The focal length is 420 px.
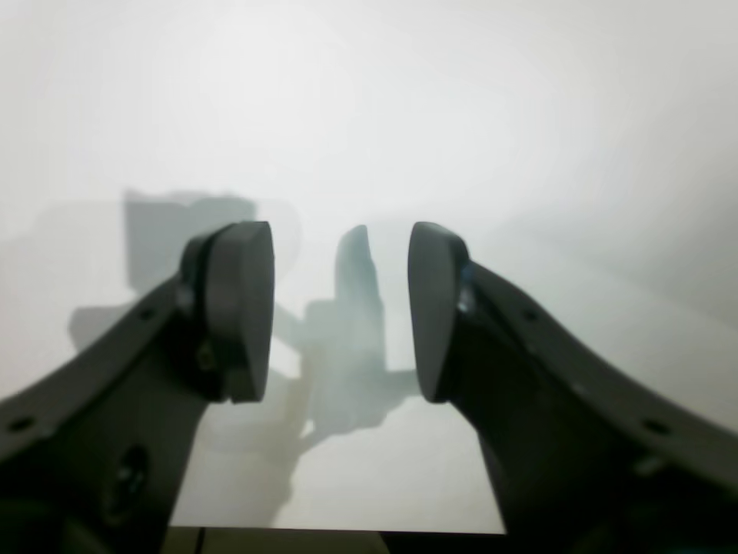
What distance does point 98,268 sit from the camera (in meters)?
0.121

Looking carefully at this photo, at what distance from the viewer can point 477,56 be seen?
5.14 inches

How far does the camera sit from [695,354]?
228 millimetres

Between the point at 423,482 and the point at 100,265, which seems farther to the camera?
the point at 423,482

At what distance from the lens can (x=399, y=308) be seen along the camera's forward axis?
158 mm

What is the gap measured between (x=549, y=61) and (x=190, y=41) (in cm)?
11.0

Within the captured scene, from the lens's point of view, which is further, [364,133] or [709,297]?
[709,297]

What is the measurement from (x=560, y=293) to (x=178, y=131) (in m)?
0.156

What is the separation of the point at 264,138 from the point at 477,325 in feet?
0.269

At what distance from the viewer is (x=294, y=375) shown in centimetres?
15.5

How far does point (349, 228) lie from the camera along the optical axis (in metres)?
0.140

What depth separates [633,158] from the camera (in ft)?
0.539

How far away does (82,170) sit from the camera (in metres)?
0.110

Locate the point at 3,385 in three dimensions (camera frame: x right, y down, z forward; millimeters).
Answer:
(-111, 33, 125)

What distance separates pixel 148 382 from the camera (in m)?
0.067

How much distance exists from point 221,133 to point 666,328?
8.73 inches

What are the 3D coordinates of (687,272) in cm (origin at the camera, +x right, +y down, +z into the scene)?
(15.0, -0.2, 20.0)

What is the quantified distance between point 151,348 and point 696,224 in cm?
22.1

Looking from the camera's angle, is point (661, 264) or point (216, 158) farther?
point (661, 264)

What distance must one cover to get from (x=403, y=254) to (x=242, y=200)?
5.8cm

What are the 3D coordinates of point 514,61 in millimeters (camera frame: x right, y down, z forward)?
(46, -69, 135)
